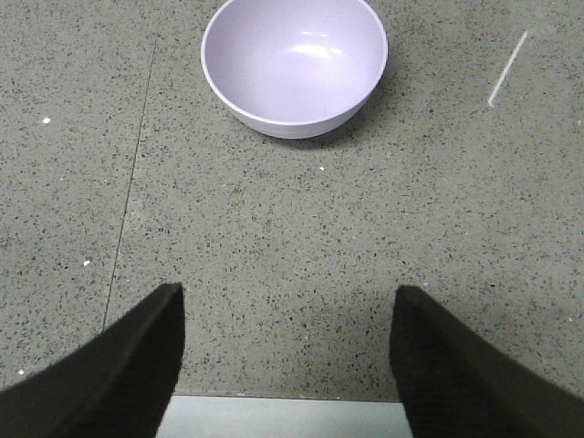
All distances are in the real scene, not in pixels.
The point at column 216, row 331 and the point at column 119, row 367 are 23.6cm apart.
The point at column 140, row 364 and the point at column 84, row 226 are 28.1cm apart.
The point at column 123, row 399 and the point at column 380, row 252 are 26.1cm apart.
